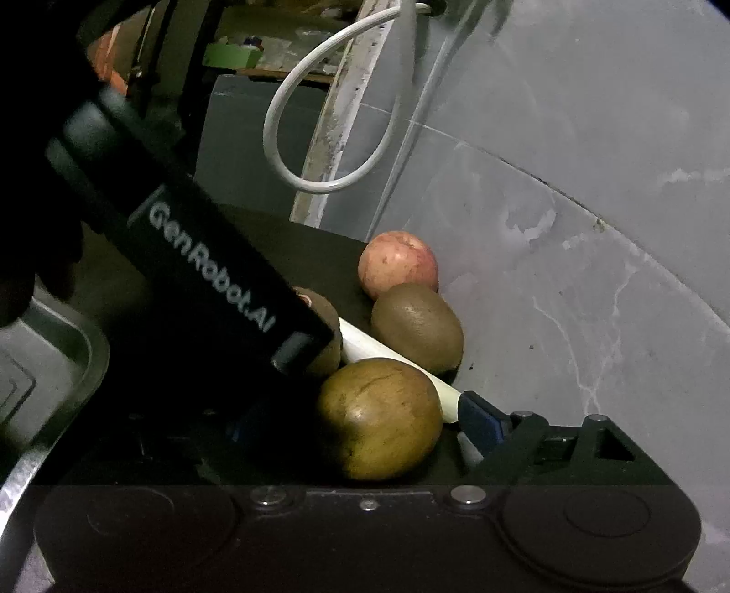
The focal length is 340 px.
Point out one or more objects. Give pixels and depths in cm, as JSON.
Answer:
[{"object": "brown fruit", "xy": [379, 418], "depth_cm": 12.1}, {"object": "apple", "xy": [399, 269], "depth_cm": 23.7}]

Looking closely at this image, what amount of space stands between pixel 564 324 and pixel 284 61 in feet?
6.003

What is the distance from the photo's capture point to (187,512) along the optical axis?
4.5cm

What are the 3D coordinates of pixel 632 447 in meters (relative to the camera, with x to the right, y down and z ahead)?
(0.072, 0.036, 0.069)

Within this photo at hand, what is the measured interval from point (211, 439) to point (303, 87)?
91.7 cm

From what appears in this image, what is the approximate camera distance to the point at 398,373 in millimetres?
135

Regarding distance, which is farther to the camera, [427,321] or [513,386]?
[427,321]

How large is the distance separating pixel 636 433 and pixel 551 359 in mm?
57

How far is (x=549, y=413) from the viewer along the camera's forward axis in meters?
0.129

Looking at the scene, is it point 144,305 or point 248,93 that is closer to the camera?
point 144,305

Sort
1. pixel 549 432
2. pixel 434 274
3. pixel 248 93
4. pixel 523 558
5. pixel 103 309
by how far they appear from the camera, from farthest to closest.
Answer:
1. pixel 248 93
2. pixel 434 274
3. pixel 103 309
4. pixel 549 432
5. pixel 523 558

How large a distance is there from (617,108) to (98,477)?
22.9cm

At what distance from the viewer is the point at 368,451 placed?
4.57 inches

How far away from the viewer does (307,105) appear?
2.506ft

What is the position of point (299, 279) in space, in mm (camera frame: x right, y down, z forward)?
(-55, -29, 256)

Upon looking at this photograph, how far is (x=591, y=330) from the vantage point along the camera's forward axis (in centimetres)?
11.8

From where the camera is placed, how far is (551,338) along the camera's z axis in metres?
0.140

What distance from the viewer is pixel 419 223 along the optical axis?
353 mm
